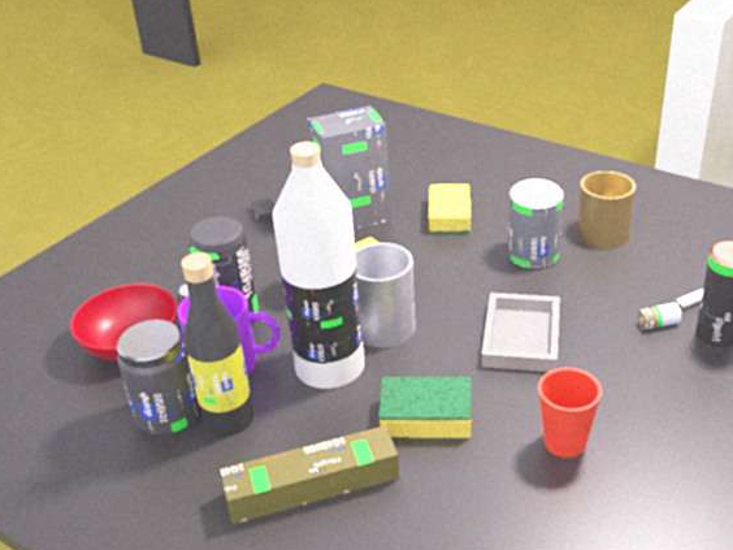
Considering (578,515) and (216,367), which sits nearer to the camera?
(578,515)

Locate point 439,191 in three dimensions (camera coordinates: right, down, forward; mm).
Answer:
(115, -131, 1461)

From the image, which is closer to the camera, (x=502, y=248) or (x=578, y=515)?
(x=578, y=515)

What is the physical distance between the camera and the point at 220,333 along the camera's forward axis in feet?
3.367

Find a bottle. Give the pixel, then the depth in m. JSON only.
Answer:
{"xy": [319, 273], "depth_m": 1.060}

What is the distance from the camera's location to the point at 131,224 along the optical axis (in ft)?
4.933

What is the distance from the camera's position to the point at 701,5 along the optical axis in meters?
2.059

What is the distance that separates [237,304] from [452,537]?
0.416 metres

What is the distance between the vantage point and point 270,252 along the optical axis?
141.3 cm

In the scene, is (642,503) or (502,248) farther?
(502,248)

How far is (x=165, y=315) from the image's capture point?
1.273 m

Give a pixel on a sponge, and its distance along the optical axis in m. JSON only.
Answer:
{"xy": [426, 406], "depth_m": 1.075}

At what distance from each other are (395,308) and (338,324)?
10.4 centimetres

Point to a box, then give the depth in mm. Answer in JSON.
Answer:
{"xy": [309, 473], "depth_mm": 999}

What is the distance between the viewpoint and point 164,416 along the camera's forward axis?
3.589 ft

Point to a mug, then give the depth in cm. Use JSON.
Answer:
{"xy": [606, 213], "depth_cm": 133.0}

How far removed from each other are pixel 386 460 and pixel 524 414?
0.627 ft

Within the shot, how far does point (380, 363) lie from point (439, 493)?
8.93 inches

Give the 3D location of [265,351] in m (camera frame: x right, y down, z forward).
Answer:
(-0.128, 0.097, 1.193)

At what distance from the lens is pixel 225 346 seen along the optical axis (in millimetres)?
1034

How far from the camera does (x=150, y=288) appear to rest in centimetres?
128.3
